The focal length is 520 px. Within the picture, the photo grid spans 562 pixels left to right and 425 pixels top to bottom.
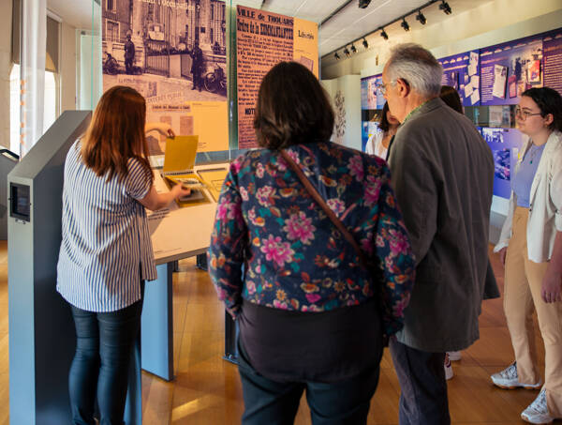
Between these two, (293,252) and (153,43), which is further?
(153,43)

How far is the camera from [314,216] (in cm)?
128

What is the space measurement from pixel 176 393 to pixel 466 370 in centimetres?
178

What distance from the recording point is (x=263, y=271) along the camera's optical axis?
4.31 feet

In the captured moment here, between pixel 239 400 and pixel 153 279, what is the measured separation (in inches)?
43.4

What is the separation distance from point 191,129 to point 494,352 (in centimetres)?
247

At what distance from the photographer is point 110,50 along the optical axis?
8.21 feet

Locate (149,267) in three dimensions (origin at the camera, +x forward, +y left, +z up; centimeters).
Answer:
(212, 53, -22)

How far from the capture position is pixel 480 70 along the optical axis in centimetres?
723

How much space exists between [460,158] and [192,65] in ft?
5.72

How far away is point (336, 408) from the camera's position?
1.37m

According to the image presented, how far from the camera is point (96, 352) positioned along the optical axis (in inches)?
83.4

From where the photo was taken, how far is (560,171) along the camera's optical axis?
2420 mm

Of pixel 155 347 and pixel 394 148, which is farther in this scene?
pixel 155 347

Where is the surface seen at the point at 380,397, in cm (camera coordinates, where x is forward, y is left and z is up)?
(293, -56, -103)

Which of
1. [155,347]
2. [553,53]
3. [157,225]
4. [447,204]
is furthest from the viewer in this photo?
[553,53]

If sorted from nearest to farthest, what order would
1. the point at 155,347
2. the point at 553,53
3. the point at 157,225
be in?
the point at 157,225
the point at 155,347
the point at 553,53

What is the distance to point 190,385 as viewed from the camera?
10.1 ft

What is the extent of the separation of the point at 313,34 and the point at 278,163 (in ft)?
9.17

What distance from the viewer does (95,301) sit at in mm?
1976

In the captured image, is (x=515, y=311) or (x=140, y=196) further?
(x=515, y=311)

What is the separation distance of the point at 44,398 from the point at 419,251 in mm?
1643

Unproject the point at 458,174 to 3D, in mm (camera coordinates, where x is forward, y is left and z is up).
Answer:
(1693, -573, 124)
